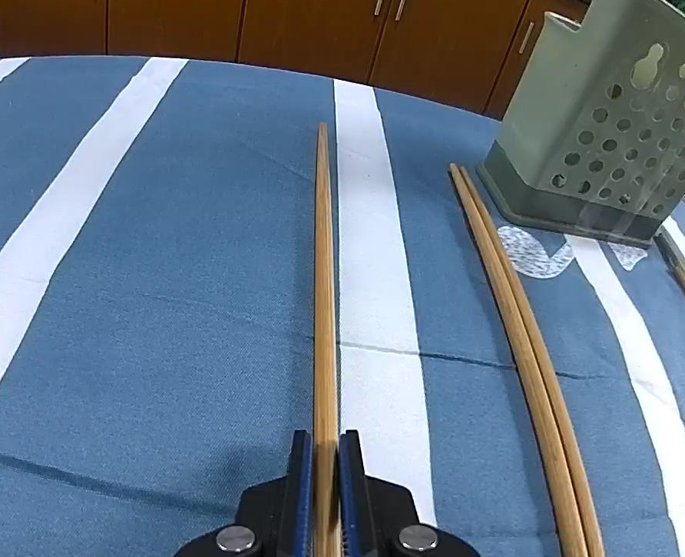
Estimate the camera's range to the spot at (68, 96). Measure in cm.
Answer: 24.1 cm.
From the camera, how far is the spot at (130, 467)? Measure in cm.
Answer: 11.0 cm.
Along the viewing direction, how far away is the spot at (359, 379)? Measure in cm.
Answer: 15.0 cm.
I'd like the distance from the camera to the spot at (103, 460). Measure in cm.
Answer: 10.9 cm.
